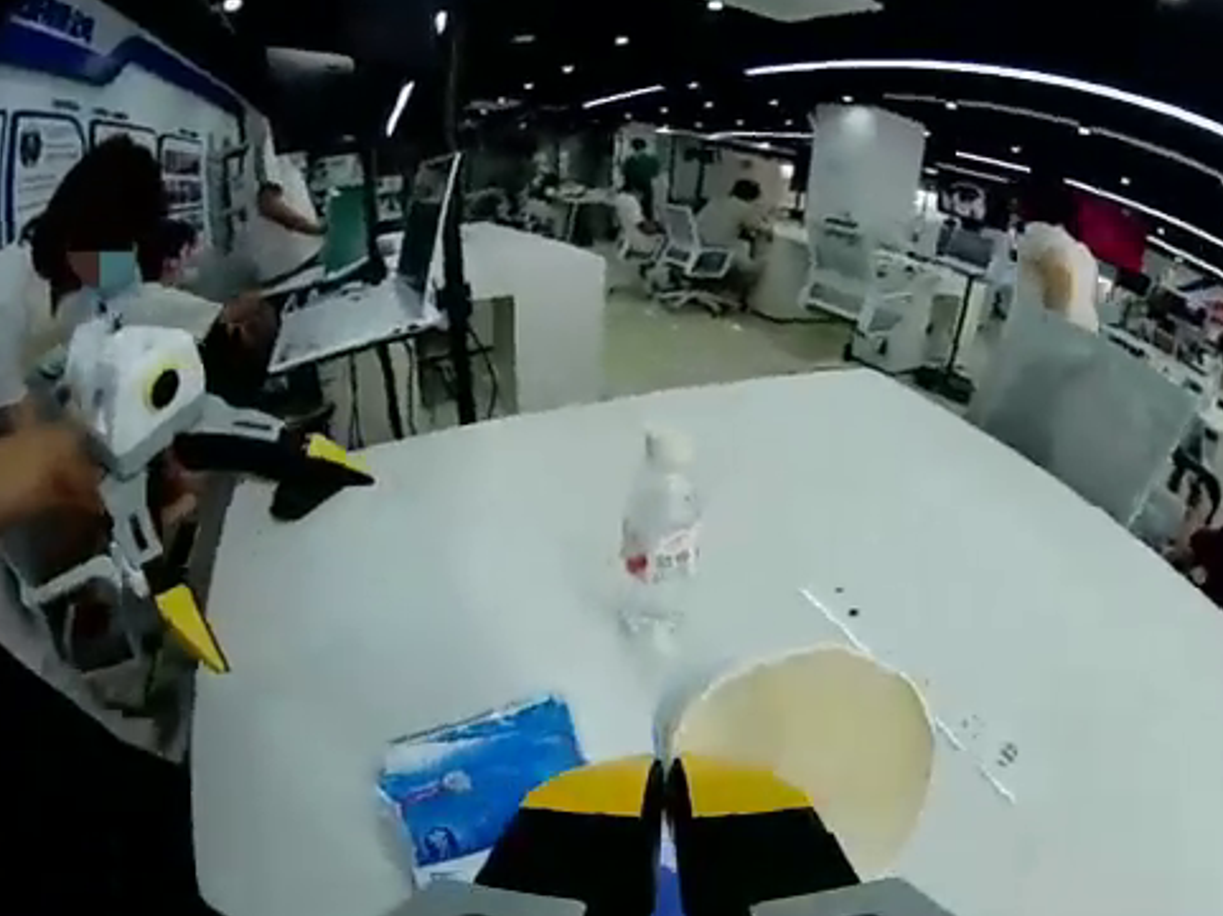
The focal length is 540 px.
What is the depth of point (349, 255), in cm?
137.9
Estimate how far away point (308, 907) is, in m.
0.23
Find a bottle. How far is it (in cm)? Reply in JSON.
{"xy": [664, 512], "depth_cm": 38.2}
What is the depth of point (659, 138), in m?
4.57
